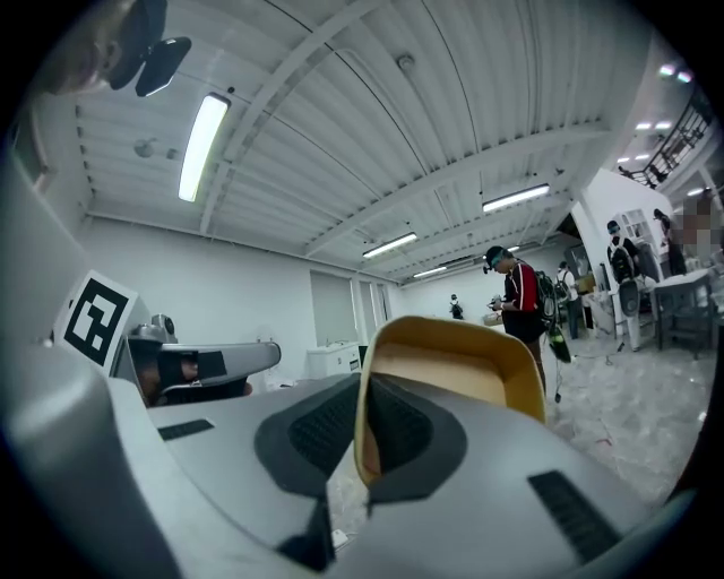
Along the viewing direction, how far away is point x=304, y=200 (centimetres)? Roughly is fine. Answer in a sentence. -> The depth of point x=304, y=200 is 207 centimetres.
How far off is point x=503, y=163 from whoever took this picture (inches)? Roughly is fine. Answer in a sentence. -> Relative to the camera, point x=503, y=163 sits at a depth of 64 inches.
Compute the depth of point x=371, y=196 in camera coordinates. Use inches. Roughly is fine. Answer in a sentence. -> The z-distance from the camera to point x=371, y=196 is 87 inches.
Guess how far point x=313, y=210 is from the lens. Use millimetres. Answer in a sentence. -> The estimated depth of point x=313, y=210 from the camera is 2314 millimetres.
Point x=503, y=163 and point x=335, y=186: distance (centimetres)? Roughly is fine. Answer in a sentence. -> The estimated distance from point x=335, y=186 to point x=503, y=163 is 231 centimetres.
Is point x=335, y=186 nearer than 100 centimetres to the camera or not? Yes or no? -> No.
